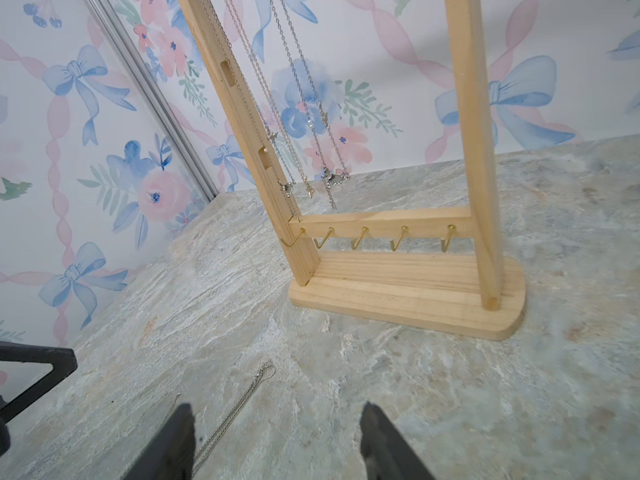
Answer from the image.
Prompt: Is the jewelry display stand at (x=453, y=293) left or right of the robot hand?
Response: right

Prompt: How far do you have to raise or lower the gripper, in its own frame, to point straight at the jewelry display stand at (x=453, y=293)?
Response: 102 millimeters down

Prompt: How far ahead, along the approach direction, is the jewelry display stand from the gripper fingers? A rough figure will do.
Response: 199 millimeters

